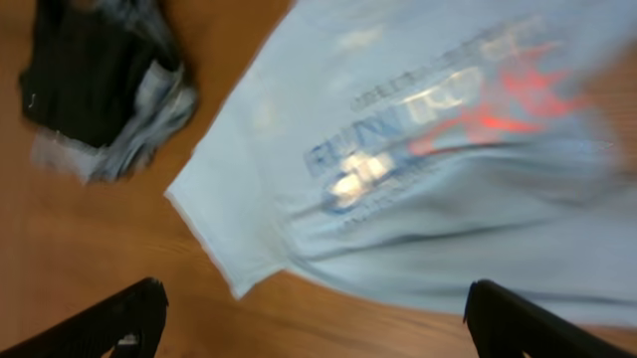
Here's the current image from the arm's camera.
> If the hand keeps moving straight where it points, how far until the fingertips are level with the T-shirt at (399, 173)?
A) 2 inches B) 9 inches C) 5 inches
B
> Which direction, left or right, aligns the end effector with the T-shirt at (399, 173)?
A) left B) right
B
